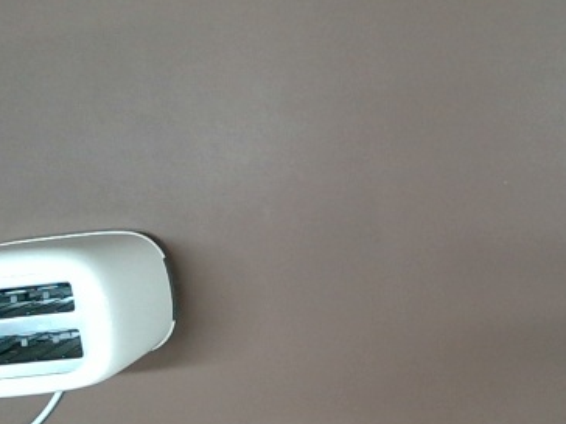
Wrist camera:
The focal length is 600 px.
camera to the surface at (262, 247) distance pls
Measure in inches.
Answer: 26.4 inches.
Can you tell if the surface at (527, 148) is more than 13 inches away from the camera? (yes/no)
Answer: Yes.
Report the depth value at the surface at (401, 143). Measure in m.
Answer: 0.640 meters.
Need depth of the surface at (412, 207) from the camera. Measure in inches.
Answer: 25.2 inches.
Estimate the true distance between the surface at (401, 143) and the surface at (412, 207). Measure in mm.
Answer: 68 millimeters.
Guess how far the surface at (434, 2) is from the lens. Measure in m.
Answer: 0.628 meters.
